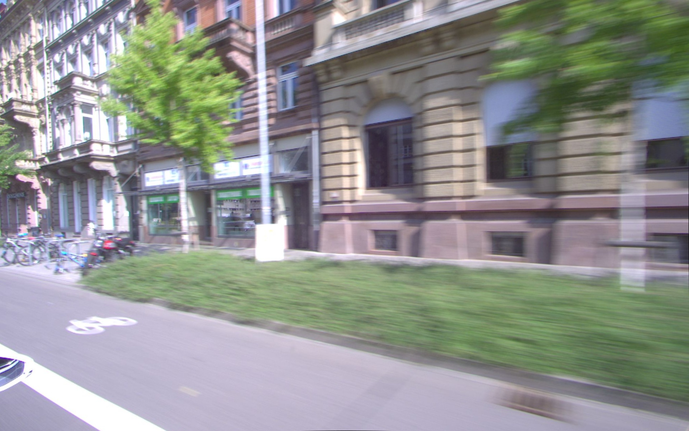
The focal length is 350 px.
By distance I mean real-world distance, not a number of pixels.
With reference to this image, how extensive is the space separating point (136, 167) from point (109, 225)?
5083 millimetres

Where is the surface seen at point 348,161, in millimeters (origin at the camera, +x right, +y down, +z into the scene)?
(108, -1989, 11958)

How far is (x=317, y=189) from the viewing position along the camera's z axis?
500 inches

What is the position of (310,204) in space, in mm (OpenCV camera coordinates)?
(-1339, -679, 13850)

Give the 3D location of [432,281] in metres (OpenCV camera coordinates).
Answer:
(1.35, 0.88, 5.45)

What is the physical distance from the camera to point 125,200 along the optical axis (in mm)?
20838

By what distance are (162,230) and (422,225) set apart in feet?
48.9

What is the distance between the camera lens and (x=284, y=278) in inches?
246

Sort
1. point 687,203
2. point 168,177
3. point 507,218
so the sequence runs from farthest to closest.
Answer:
point 168,177 > point 507,218 > point 687,203

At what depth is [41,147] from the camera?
26884 millimetres

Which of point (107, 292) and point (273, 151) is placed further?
point (273, 151)

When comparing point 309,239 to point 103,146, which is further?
point 103,146

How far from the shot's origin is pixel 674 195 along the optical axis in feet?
24.6

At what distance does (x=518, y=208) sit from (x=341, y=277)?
5658 millimetres

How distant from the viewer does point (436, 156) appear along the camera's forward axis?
1017cm

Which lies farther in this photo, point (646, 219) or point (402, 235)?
point (402, 235)

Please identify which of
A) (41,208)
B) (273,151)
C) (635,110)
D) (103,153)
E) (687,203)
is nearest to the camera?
(635,110)

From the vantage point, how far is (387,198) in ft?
37.3

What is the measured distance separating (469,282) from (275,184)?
10.0m

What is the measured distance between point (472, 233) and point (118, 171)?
65.7ft

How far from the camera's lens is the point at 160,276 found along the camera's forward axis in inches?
294

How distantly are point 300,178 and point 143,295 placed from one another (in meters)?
7.33

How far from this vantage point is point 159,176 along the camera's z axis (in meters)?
18.2
